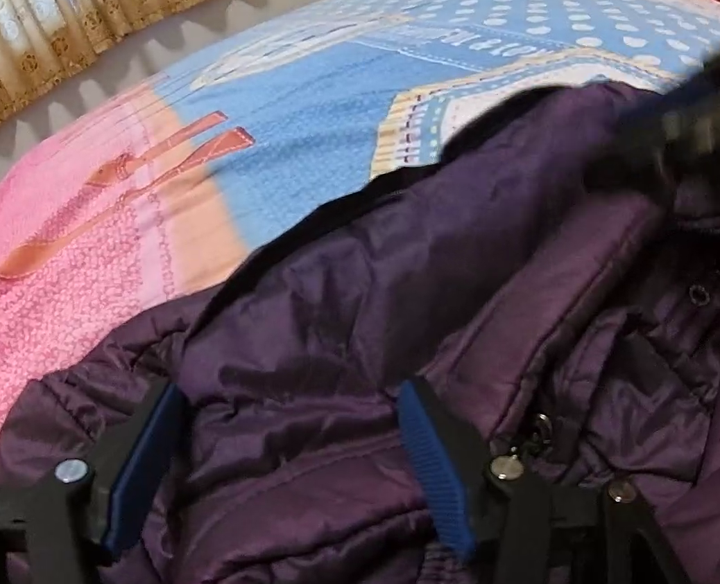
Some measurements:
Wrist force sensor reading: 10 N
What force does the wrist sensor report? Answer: 10 N
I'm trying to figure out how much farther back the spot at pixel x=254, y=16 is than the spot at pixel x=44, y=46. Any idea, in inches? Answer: 15.6 inches
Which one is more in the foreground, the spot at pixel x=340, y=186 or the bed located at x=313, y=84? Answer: The spot at pixel x=340, y=186
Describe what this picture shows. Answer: A gripper with two blue-padded jaws is over a shiny dark purple jacket lying on a colourful pink and blue printed bedspread, with a patterned gold curtain in the top left corner.
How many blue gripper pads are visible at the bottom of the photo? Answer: There are two blue gripper pads.
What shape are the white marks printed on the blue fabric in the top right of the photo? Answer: They are round dots, some of them looking oval.
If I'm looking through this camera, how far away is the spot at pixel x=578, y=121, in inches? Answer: 6.1 inches
